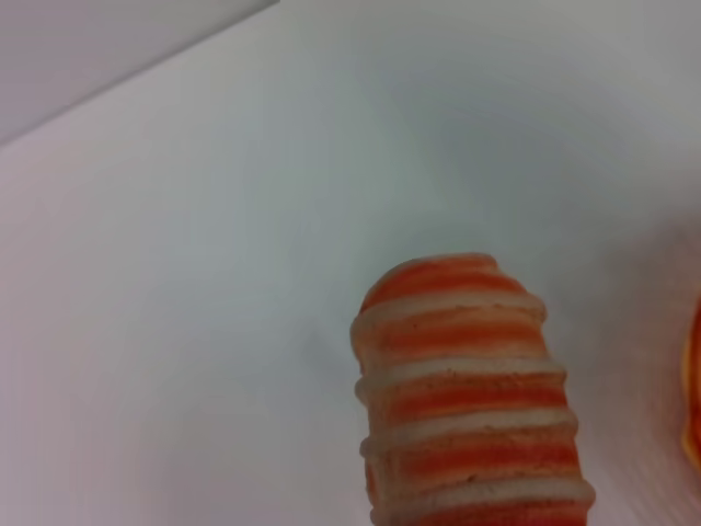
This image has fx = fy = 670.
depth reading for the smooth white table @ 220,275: 29 cm.
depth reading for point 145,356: 27 cm.
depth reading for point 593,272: 30 cm.
